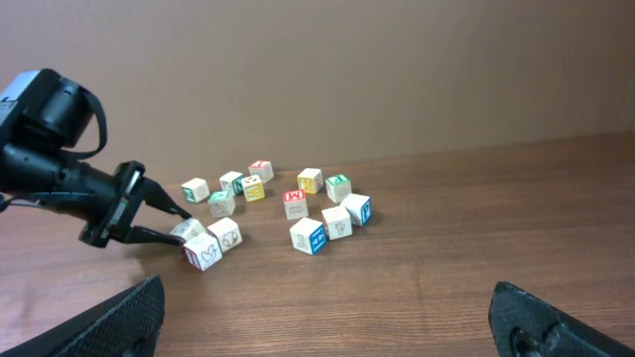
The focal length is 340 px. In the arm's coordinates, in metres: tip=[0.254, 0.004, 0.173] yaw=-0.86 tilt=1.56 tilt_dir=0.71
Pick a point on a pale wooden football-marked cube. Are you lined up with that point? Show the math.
Pale wooden football-marked cube: at (308, 231)
Going straight down, the gripper lands: below the image
Error right in the image ≈ -0.045 m
Error up in the image ≈ 0.263 m
Image right, in the arm's axes = (cos(yaw), sin(yaw)) = (cos(-0.86), sin(-0.86)) = (0.652, -0.758)
Image up, in the arm's axes = (-sin(yaw), cos(yaw)) = (0.758, 0.652)
Move = error right × image right + error up × image up = -0.045 × (0.652, -0.758) + 0.263 × (0.758, 0.652) = (0.170, 0.206) m
New position = tip + move = (0.254, 0.004) + (0.170, 0.206) = (0.424, 0.210) m
Length of the move = √(0.170² + 0.206²) = 0.267 m
Lined up (within 0.02 m)? 0.267 ≥ 0.02, so no
